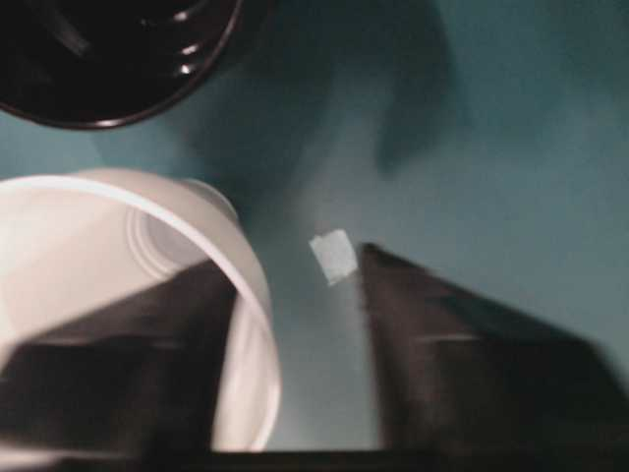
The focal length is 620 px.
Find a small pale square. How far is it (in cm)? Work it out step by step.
Position in the image: (333, 256)
Edge pixels: (325, 234), (346, 277)
Size in the image = √((346 - 325)² + (277 - 234)²) = 48 px
Actual size ≈ 1.6 cm
Distance = focal length × actual size / size in the image = 620 × 1.6 / 48 = 20.7 cm
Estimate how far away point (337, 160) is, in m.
0.188
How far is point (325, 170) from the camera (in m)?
0.189
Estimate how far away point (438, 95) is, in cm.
17.8
